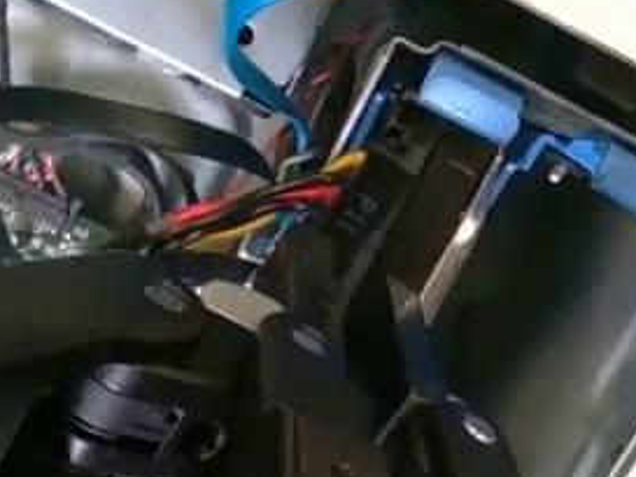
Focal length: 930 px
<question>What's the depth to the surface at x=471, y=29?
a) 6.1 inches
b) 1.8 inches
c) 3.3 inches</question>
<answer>a) 6.1 inches</answer>
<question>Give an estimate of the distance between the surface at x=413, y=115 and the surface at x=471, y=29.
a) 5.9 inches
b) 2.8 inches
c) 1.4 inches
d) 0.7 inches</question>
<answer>d) 0.7 inches</answer>
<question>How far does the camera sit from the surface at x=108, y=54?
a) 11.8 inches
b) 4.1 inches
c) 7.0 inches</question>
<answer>a) 11.8 inches</answer>
